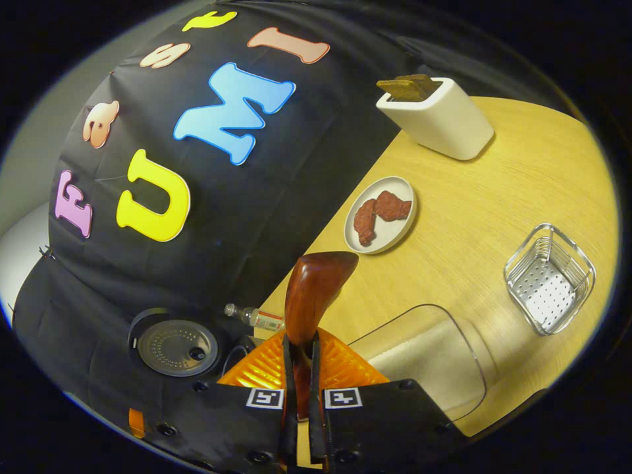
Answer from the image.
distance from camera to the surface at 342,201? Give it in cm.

76.2 centimeters

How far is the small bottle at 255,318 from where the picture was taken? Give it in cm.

54.1 centimeters

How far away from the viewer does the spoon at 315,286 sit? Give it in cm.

9.8 centimeters

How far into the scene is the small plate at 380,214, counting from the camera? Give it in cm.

48.5 centimeters

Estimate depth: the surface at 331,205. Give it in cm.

76.2 centimeters

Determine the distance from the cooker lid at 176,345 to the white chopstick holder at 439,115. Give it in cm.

75.5 centimeters

